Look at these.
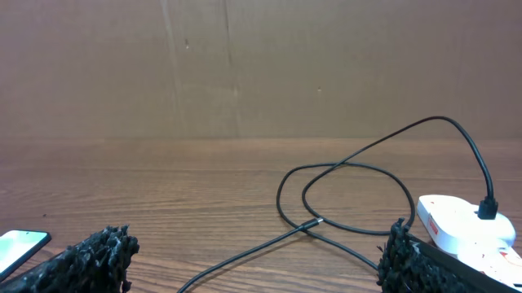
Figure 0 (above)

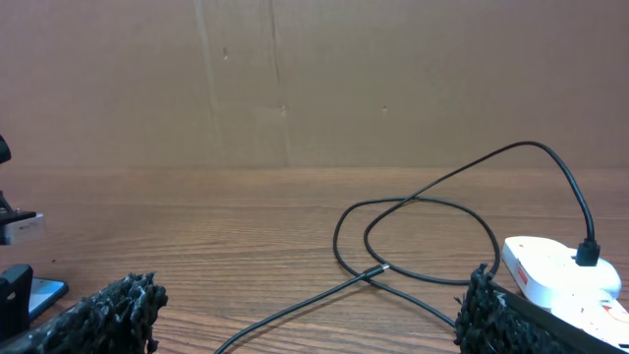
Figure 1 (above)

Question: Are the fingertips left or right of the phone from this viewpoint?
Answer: right

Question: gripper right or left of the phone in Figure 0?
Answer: right

